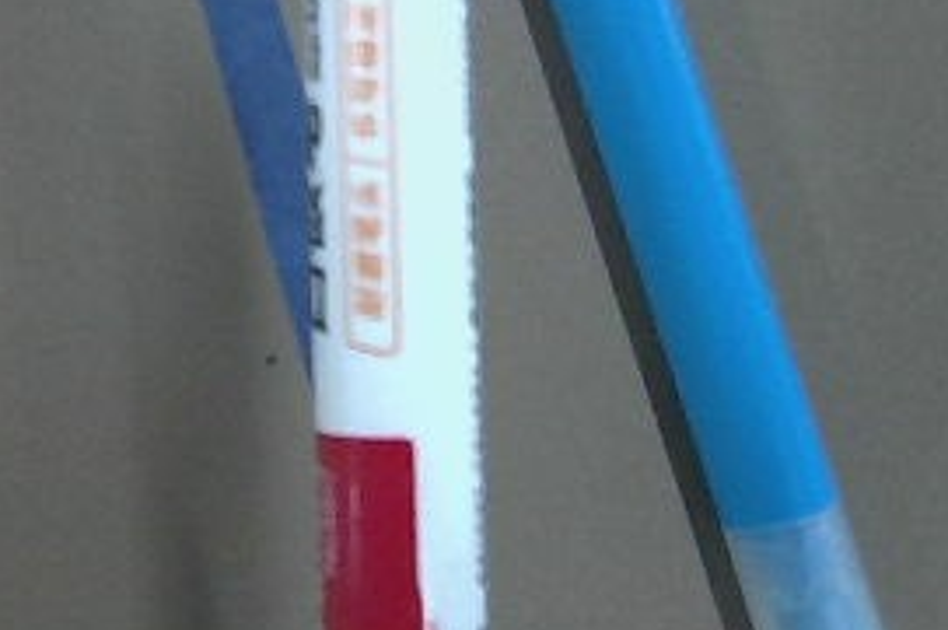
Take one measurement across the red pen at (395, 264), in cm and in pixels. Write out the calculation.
Real span ≈ 1.3 cm
Opposite edges: (317, 267), (474, 262)
Span in pixels = √((474 − 317)² + (267 − 262)²) = 157 px
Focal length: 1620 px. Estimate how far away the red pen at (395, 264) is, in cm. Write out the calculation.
Depth = focal length × real span / span in pixels = 1620 × 1.3 / 157 = 13.4 cm
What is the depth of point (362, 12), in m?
0.133
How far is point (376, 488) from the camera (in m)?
0.132
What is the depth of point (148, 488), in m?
0.208
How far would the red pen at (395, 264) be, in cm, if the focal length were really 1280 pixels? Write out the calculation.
Depth = focal length × real span / span in pixels = 1280 × 1.3 / 157 = 10.6 cm
